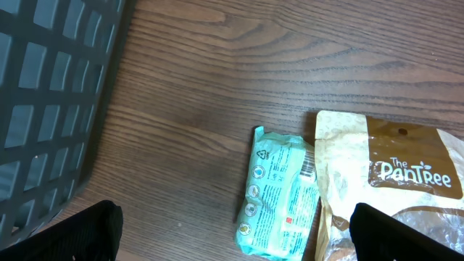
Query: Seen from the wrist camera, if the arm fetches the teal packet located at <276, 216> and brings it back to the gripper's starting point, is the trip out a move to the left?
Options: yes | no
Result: no
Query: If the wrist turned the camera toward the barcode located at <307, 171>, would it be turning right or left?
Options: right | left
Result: right
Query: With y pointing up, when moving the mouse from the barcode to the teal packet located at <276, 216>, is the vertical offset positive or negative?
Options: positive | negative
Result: negative
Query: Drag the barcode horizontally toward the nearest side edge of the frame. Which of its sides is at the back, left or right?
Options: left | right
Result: left
